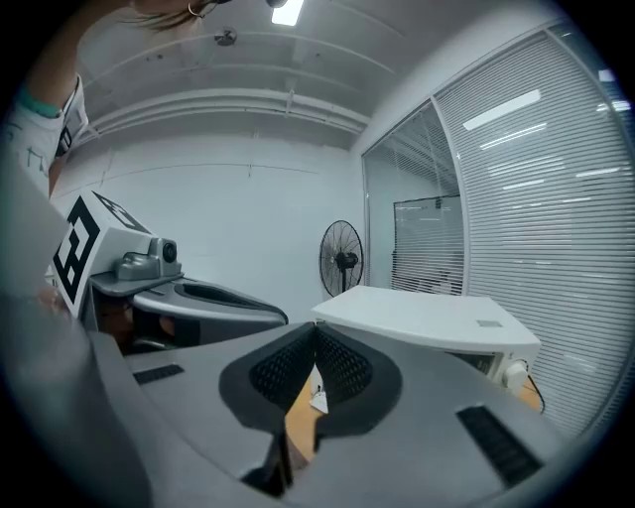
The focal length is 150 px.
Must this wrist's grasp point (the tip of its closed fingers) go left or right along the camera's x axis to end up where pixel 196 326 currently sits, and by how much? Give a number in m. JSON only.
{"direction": "left", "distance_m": 0.062}

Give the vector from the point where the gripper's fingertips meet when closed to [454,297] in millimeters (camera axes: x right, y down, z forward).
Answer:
(380, 75, 209)

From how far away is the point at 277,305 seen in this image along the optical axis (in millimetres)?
1683

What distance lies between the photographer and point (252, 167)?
1609mm

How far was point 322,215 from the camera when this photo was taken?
1873mm

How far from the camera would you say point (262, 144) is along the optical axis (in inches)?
64.31

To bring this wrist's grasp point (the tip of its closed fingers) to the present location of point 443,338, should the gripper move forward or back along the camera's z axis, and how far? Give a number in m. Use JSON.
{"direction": "forward", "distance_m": 0.054}

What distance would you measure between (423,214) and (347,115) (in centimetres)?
144.4

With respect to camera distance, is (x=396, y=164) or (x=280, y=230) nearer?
(x=396, y=164)

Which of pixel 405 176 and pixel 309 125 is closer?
pixel 405 176

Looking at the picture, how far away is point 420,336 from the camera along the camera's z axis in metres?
0.181

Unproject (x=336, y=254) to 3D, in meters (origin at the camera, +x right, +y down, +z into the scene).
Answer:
(0.181, 0.040, 1.523)

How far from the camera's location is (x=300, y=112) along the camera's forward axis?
4.463 ft

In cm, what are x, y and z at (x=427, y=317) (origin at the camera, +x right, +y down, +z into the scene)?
(20.4, 12.6, 23.2)

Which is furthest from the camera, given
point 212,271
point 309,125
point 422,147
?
point 309,125

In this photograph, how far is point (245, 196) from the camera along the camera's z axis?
159.3 cm

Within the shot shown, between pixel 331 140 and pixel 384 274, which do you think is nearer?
pixel 384 274

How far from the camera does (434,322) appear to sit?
0.206 meters

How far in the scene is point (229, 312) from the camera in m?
0.079

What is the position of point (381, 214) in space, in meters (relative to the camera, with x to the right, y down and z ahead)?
(0.713, -0.410, 1.612)

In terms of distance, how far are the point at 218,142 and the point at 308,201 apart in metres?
1.439

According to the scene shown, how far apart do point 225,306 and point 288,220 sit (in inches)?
68.24

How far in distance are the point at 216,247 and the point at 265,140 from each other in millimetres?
1497

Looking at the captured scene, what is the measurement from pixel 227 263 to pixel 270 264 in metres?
0.491

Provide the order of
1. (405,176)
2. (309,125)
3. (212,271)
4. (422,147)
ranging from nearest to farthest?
(422,147)
(405,176)
(212,271)
(309,125)

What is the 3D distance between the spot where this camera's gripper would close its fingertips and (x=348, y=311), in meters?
0.206

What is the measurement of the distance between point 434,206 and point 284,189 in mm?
1582
